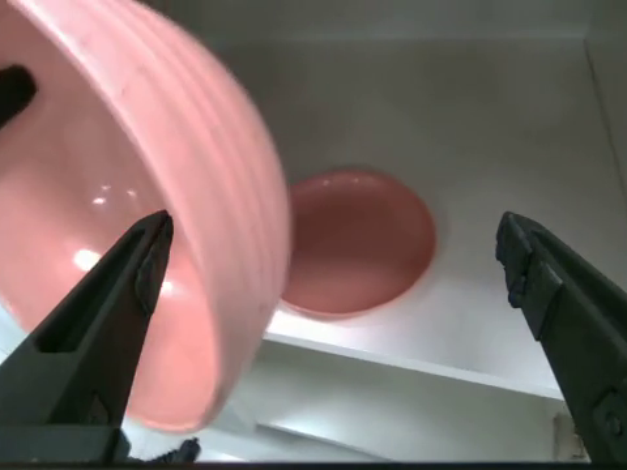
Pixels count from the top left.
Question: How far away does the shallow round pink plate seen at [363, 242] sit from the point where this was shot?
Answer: roughly 37.0 cm

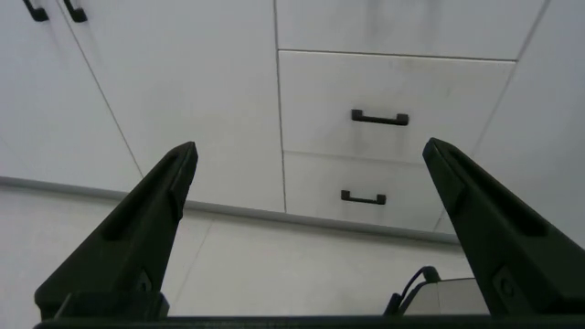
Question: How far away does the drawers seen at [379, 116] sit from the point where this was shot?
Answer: roughly 54.4 cm

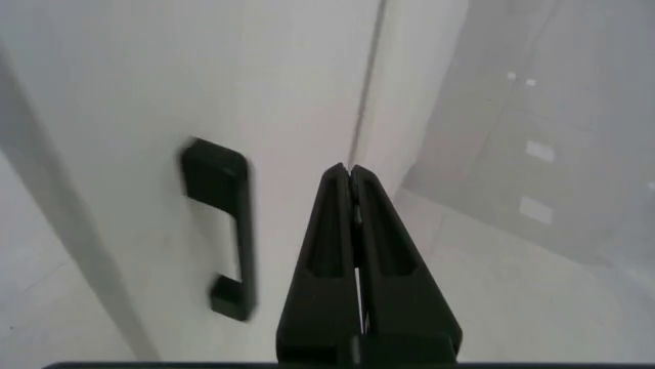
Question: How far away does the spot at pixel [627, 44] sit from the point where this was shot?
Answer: roughly 73.0 cm

